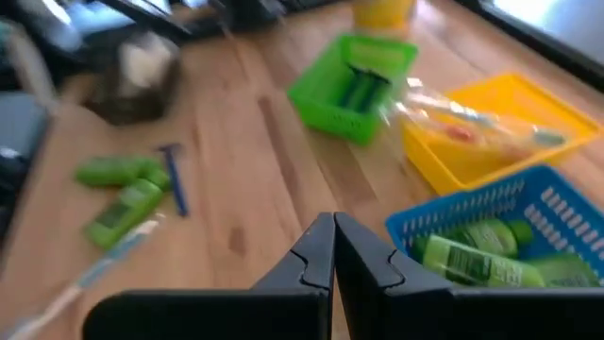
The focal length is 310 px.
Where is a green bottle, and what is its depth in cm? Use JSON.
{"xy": [128, 211], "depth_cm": 32.6}
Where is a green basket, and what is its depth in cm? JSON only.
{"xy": [384, 56], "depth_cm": 41.3}
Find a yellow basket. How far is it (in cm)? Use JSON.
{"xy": [502, 93], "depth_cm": 33.4}
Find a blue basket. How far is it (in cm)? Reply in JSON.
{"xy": [533, 197], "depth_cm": 26.5}
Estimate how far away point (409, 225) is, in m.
0.248
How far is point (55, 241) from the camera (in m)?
0.336
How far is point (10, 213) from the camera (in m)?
0.368
